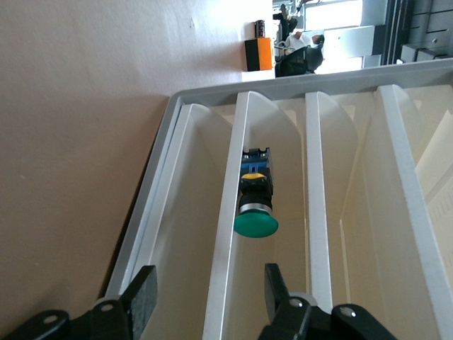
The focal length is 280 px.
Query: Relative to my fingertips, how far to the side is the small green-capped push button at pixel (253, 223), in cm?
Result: That's 3.1cm right.
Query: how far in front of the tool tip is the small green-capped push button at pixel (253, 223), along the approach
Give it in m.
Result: 0.066m from the fingertips.
